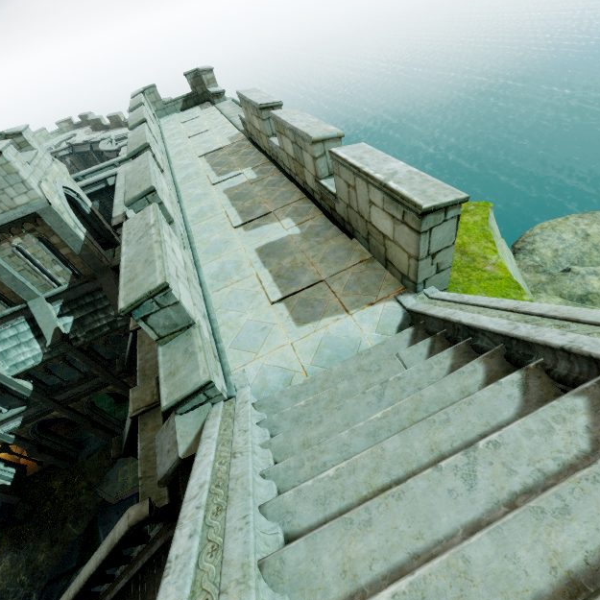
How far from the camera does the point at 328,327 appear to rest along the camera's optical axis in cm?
423

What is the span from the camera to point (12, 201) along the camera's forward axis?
38.0 feet

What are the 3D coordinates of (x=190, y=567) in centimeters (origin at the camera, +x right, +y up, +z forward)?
(-59, -145, 166)

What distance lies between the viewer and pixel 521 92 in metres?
74.0

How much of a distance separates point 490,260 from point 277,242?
3658mm

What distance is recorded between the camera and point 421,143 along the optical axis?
6504 centimetres

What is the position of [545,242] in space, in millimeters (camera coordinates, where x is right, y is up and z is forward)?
(8179, 1916, 10258)

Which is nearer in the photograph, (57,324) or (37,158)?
(37,158)

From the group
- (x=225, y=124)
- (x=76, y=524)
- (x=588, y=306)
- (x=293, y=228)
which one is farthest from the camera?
(x=76, y=524)

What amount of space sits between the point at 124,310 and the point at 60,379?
56.6ft

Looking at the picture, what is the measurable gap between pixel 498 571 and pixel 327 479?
3.27ft

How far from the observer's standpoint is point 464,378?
2.49m

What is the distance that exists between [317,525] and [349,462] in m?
0.41

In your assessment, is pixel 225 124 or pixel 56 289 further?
pixel 56 289

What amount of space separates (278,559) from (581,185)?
6377 cm

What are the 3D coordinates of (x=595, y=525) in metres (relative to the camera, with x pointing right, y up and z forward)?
(1.22, -0.93, 1.27)

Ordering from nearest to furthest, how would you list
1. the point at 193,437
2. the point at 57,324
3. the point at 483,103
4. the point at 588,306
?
the point at 193,437 → the point at 588,306 → the point at 57,324 → the point at 483,103

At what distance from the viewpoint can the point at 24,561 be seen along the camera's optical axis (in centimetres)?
1715

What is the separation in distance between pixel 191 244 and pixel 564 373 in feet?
20.3

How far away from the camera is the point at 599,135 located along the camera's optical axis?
59.6 m

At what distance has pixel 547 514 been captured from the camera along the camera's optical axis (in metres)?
1.34

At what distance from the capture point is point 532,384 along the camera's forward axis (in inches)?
84.4

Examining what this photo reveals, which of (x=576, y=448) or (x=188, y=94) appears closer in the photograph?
(x=576, y=448)
